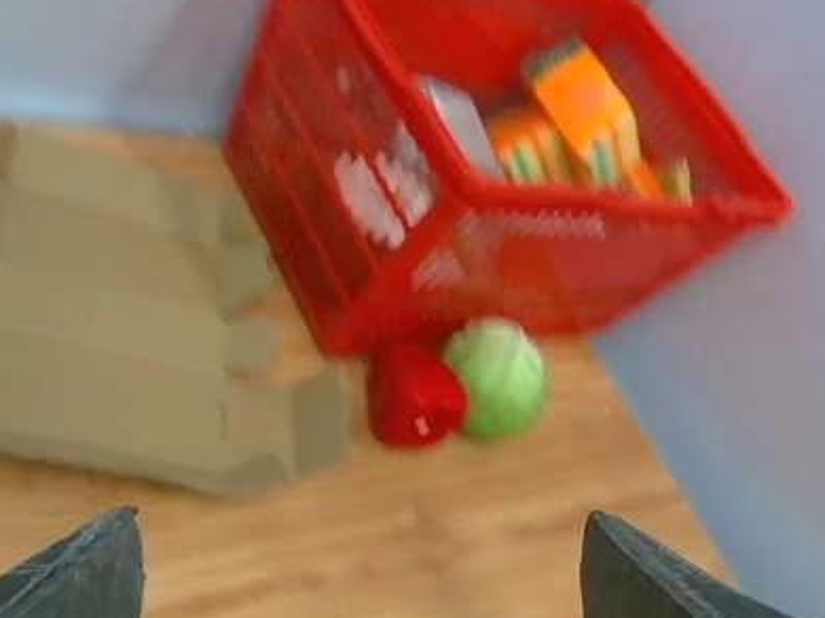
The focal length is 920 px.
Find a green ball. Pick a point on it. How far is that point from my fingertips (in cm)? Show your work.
Where the fingertips would meet: pixel (358, 526), depth ≈ 14.9 cm
Green ball: pixel (491, 352), depth ≈ 76.6 cm
Ahead = object depth - fingertip depth = 76.6 - 14.9 = 61.7 cm
Right of the fingertips ≈ 10.5 cm
Down from the fingertips ≈ -7.3 cm
Total distance = √(ahead² + right² + down²) = √(61.7² + 10.5² + (-7.3)²) = 63.0 cm
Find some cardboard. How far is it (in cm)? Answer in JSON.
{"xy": [24, 394], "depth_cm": 61.0}
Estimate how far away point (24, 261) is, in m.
0.670
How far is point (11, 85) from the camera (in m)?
0.748
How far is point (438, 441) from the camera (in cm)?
75.4
